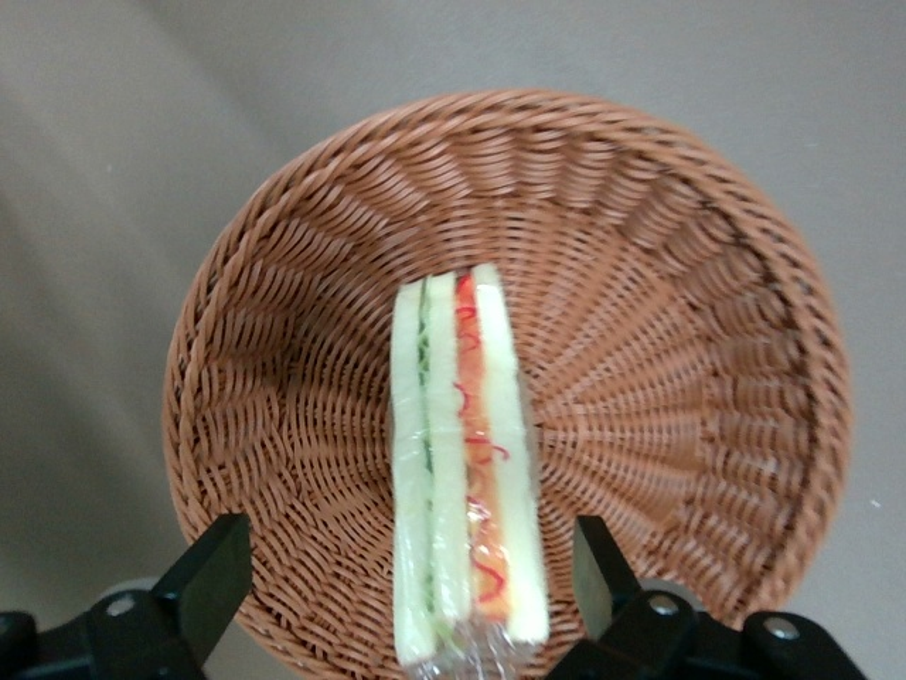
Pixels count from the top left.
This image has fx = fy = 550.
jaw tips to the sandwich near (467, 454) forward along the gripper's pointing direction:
3 cm
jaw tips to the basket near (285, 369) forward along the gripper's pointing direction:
11 cm
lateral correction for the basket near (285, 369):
left
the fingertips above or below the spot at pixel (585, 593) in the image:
above
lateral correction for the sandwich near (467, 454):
right
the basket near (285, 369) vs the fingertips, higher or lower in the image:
higher
